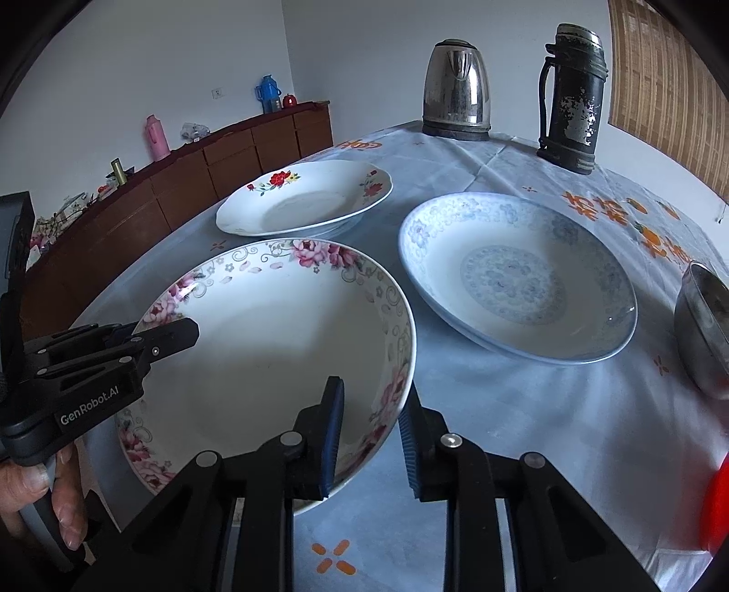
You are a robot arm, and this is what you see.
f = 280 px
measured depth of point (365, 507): 0.100 m
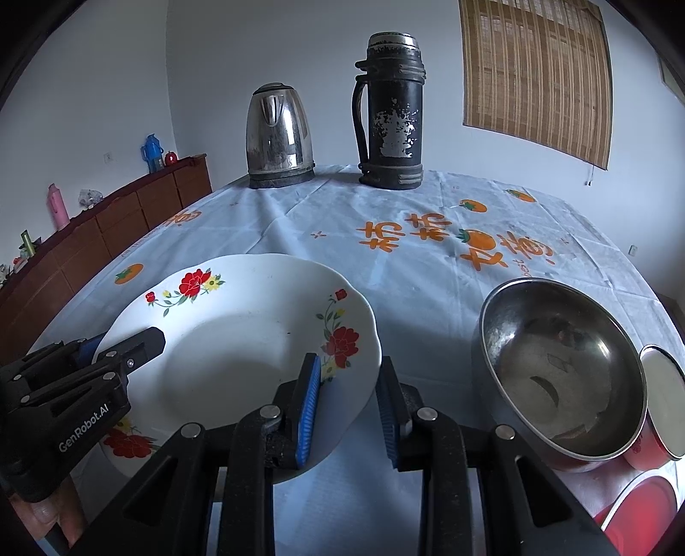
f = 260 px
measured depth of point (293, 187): 0.521 m
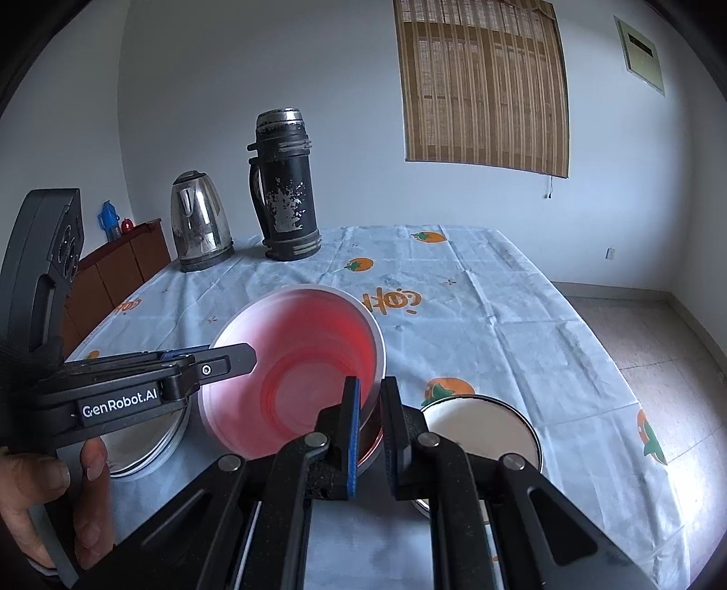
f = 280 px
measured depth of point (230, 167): 1.662 m
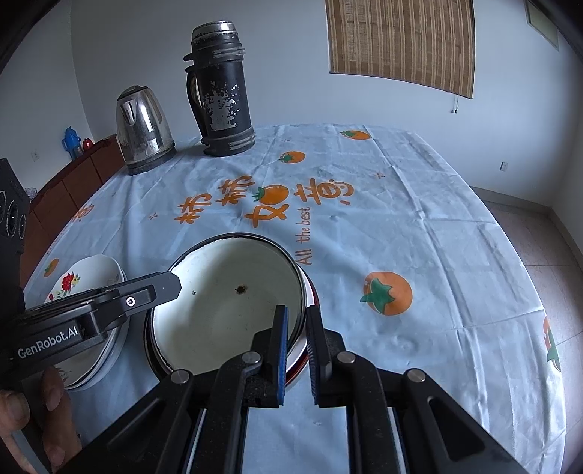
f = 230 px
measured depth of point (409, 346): 0.166 m
